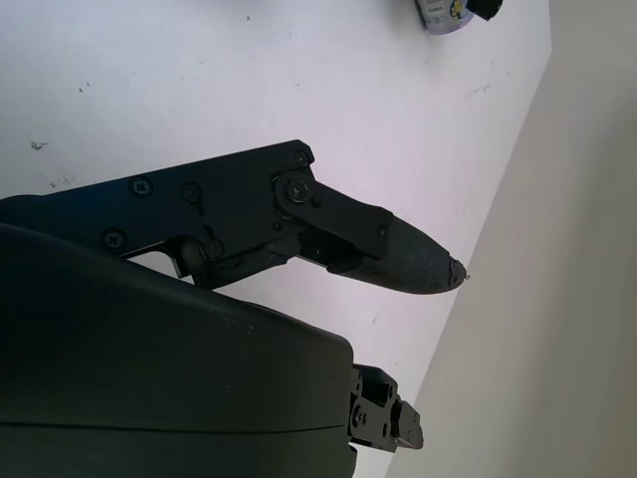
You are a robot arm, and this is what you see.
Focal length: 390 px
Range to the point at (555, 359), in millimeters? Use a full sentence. The distance from the camera to the point at (555, 359) is 564 mm.
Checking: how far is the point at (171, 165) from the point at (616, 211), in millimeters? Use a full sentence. The actual distance between the point at (171, 165) and the point at (616, 211) is close to 677 mm.
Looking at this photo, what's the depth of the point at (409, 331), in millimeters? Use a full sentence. In camera coordinates, the point at (409, 331) has a depth of 480 mm.
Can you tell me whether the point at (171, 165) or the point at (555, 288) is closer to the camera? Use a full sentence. Comparing how far the point at (171, 165) and the point at (555, 288) are from the camera, the nearer is the point at (171, 165).
